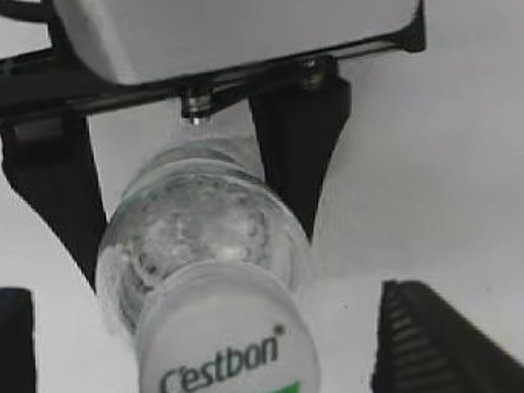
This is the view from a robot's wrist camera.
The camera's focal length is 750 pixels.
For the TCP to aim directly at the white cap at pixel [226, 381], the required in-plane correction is 0.2cm to the right and 0.6cm down.
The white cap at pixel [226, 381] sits 12.1cm from the camera.
